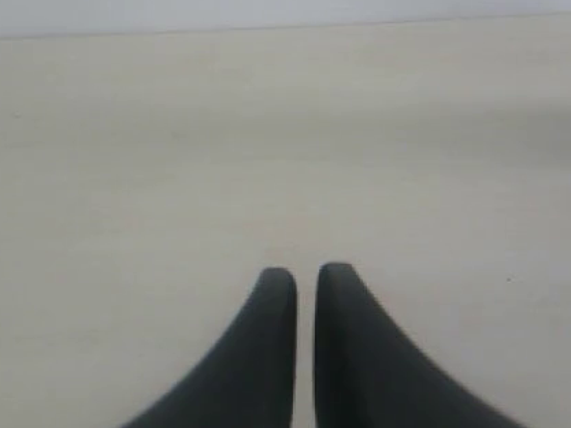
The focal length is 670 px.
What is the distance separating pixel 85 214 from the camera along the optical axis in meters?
0.44

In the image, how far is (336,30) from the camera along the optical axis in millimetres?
649

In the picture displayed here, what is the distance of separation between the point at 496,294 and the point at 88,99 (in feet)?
1.21

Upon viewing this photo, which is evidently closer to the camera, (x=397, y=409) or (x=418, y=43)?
(x=397, y=409)

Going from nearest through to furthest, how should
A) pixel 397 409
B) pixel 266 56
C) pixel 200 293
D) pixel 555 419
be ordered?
pixel 397 409 → pixel 555 419 → pixel 200 293 → pixel 266 56

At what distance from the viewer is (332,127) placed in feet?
1.66

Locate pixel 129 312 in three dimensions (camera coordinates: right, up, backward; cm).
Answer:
(-8.3, -5.2, -36.7)

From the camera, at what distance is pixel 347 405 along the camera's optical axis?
0.254 feet

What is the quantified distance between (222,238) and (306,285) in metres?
0.30

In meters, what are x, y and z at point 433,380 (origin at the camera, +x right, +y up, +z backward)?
(0.017, -0.019, -0.080)

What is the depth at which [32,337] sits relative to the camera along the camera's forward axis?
14.10 inches

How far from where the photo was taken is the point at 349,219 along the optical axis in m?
0.42

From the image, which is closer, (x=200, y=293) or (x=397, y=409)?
(x=397, y=409)

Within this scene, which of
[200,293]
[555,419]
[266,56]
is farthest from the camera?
[266,56]

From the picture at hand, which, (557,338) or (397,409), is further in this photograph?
(557,338)

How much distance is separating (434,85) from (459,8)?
0.14 metres

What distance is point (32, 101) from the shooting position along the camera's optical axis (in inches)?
22.08

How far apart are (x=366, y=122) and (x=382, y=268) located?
0.531 feet

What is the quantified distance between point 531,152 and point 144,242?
0.886ft

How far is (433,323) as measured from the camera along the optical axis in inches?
13.76

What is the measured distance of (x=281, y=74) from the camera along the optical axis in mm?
580

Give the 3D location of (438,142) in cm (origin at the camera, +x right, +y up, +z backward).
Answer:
(11.1, 5.1, -48.2)

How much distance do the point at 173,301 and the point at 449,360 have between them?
5.83 inches
